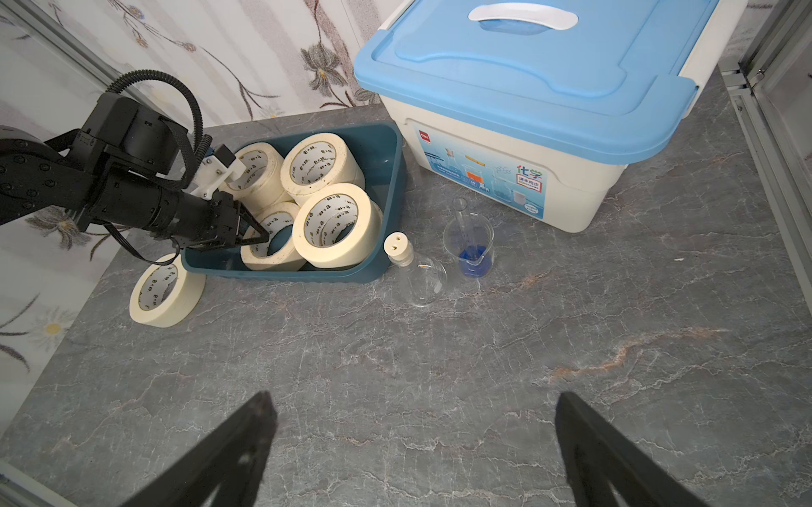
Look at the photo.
Is the storage box at column 531, row 96 on the left or right of the gripper as seen in the photo?
right

In the tool frame, what's the up-or-down component of the offset to the storage box at column 531, row 96 from the tool axis?
up: 8.6 cm

Estimate the camera's range to the storage box at column 531, row 96.
roughly 24.4 cm

